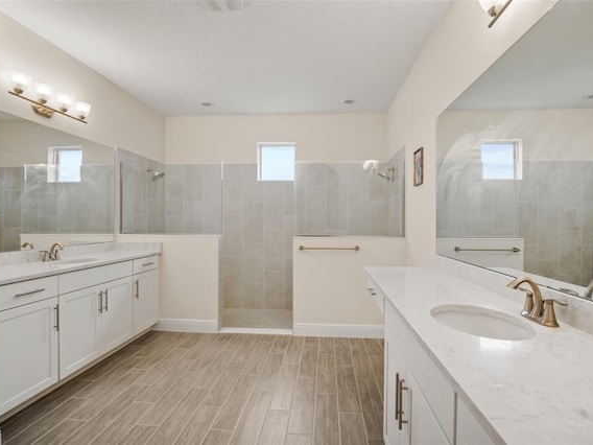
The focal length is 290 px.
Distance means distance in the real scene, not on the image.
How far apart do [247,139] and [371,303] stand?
9.00ft

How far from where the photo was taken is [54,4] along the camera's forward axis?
207 centimetres

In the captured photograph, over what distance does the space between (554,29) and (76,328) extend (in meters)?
3.14

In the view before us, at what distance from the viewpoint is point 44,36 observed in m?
2.43

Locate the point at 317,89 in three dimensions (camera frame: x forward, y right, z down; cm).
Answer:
(328, 25, -149)

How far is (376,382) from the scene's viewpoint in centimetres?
215

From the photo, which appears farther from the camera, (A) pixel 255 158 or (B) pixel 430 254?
(A) pixel 255 158

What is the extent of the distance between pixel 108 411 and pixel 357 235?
2512 mm

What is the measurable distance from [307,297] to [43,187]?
2.54 metres

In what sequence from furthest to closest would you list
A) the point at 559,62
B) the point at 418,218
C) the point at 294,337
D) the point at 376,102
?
the point at 376,102
the point at 294,337
the point at 418,218
the point at 559,62

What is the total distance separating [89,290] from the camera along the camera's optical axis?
2.31 m

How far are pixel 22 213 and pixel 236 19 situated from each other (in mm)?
2189

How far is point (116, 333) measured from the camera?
102 inches

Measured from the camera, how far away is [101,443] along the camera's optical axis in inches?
62.8

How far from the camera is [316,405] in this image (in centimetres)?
189

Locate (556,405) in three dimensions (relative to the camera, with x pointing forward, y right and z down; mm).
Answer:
(523, 479, 337)

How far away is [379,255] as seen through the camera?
3.03 m

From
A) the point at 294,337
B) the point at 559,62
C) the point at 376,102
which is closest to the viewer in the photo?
the point at 559,62

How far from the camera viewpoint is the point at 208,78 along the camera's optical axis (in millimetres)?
3094

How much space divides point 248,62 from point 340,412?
9.64ft

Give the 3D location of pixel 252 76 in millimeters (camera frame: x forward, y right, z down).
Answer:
(3031, -452, -1501)

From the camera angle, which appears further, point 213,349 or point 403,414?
point 213,349

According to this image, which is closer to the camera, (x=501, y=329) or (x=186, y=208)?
(x=501, y=329)
